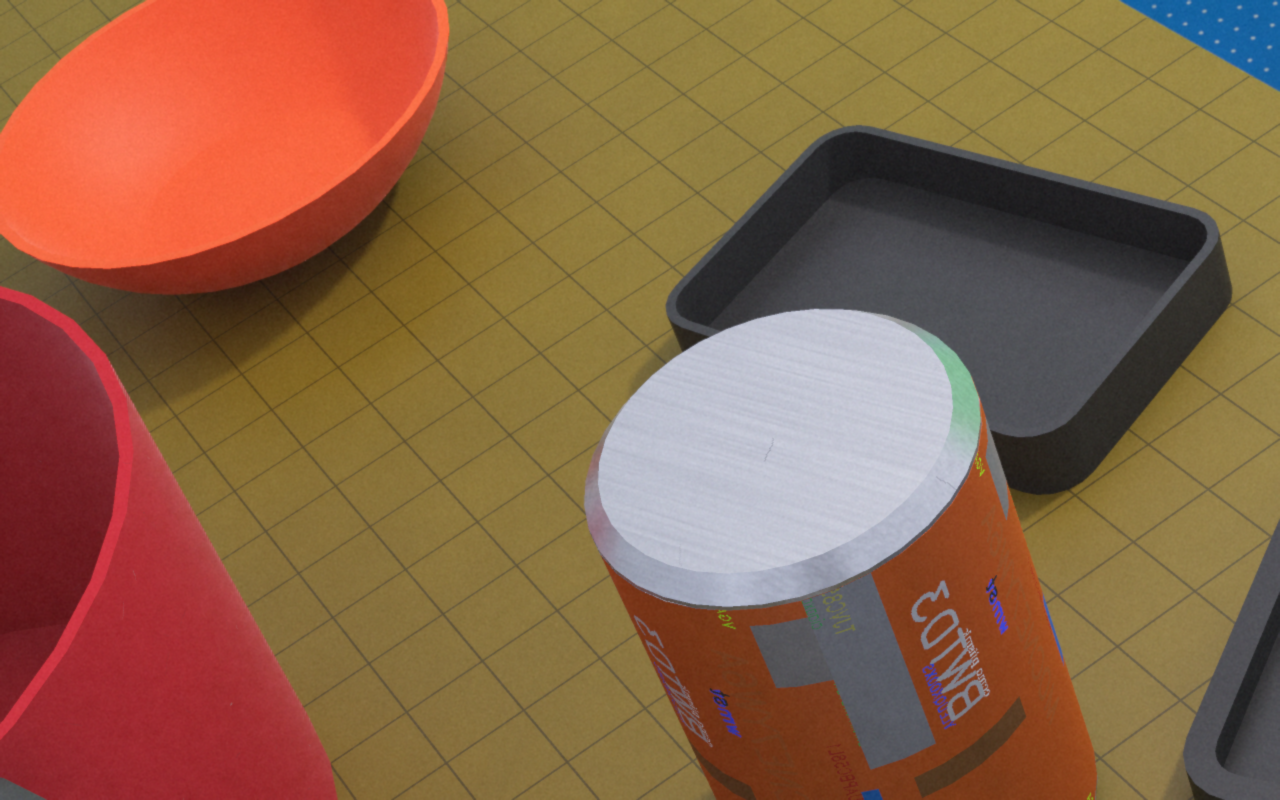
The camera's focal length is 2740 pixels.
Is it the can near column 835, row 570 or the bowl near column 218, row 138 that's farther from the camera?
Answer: The bowl.
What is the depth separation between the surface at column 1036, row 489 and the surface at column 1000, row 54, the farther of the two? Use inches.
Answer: Roughly 4.9 inches.
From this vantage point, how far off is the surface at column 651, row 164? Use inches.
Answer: Roughly 29.6 inches.
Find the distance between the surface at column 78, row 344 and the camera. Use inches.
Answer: Roughly 22.5 inches.
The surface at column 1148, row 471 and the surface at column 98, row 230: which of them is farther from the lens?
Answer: The surface at column 98, row 230.
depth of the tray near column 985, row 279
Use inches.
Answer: Roughly 26.3 inches.
